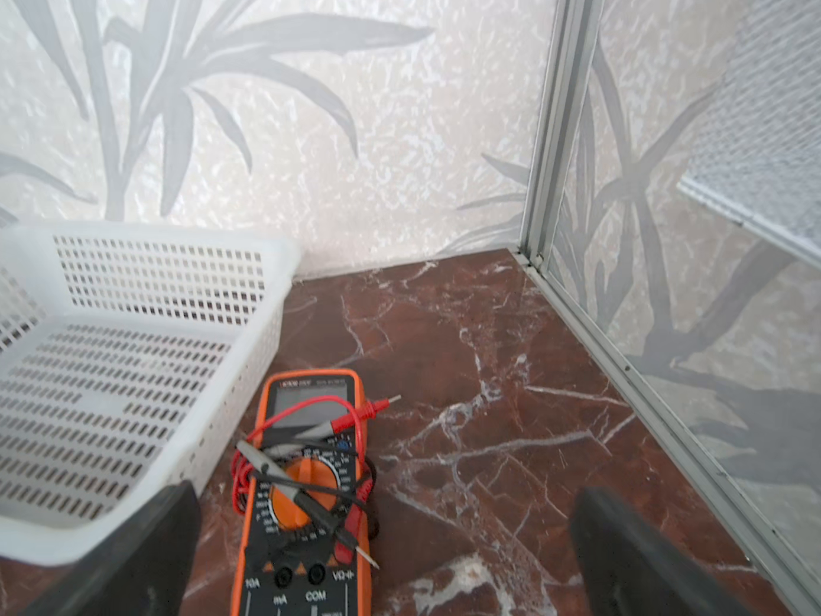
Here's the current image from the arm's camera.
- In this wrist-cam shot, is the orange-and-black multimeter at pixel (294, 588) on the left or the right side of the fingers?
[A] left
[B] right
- [A]
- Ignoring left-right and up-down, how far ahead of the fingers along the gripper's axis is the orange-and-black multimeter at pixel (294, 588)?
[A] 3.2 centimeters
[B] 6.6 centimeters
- [B]
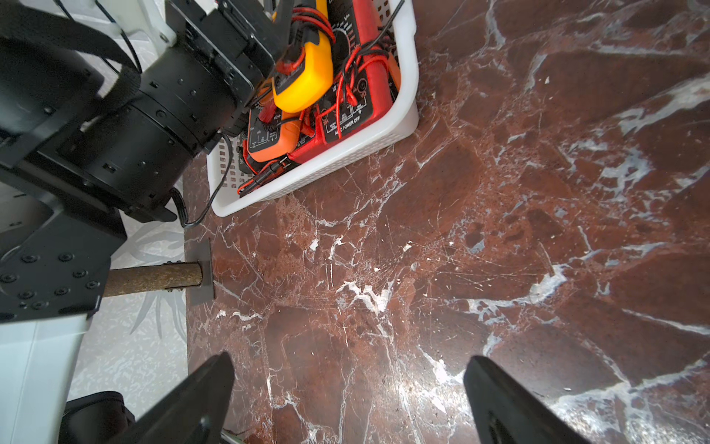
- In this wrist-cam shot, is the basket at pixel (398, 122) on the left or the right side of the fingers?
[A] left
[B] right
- [B]
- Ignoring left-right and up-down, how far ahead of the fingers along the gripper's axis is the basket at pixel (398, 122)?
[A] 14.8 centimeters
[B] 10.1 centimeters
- [A]
